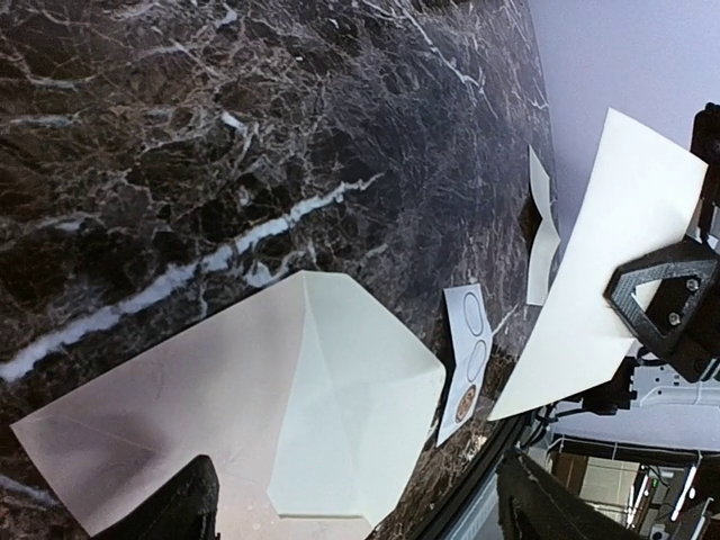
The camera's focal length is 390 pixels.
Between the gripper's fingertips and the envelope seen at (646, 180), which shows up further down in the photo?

the gripper's fingertips

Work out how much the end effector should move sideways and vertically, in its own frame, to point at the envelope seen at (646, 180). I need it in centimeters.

right 12, then up 7

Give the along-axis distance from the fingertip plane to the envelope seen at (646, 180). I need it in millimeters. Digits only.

63

